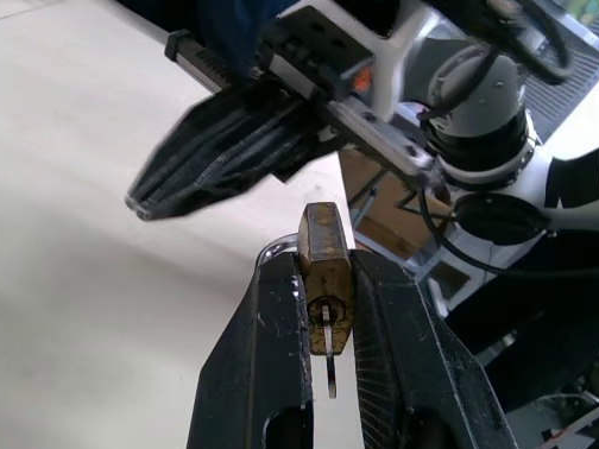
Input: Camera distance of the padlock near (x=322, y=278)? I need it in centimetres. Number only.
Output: 9.4
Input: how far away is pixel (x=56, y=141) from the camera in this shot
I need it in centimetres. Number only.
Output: 32.0
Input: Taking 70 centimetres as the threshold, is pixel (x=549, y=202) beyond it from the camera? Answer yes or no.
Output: No
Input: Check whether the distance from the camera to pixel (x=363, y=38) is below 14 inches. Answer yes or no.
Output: Yes
